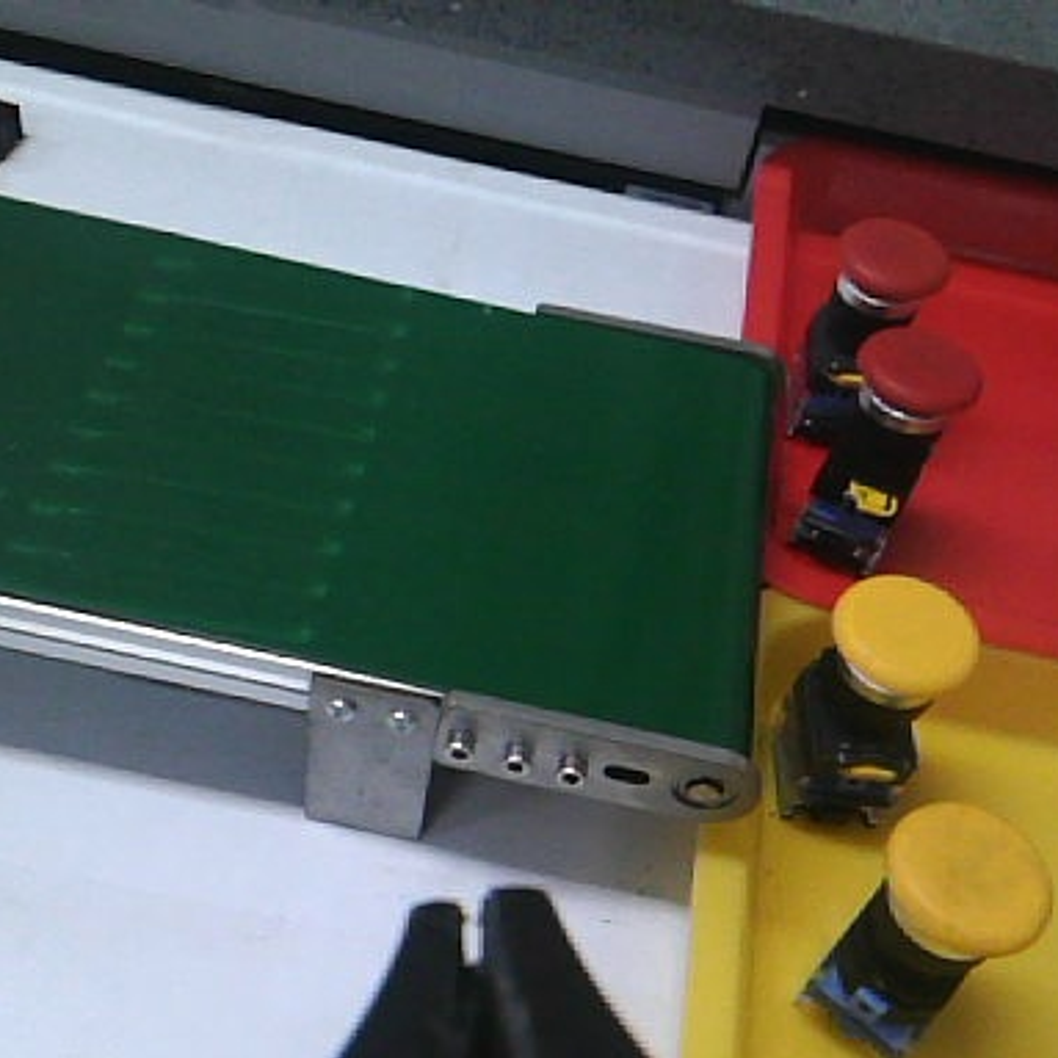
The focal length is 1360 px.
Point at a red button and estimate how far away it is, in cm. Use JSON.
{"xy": [893, 261], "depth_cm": 44.3}
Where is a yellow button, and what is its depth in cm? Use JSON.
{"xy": [970, 896], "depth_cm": 30.2}
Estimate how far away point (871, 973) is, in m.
0.336
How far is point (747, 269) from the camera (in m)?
0.558
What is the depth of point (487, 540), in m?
0.362
